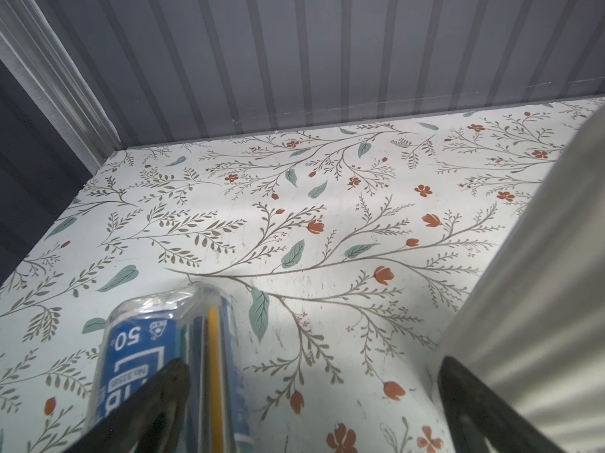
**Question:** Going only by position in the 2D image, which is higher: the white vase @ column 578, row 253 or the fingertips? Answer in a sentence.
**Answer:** The white vase @ column 578, row 253 is higher in the 2D image.

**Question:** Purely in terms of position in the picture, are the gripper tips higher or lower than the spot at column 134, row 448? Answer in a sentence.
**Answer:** The gripper tips are higher in the picture.

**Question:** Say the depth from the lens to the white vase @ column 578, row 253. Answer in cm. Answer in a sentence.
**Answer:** The depth is 5.6 cm.

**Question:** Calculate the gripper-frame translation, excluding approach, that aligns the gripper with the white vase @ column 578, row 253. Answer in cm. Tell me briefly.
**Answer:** 5.9 cm right and 5.7 cm up, then it's aligned.

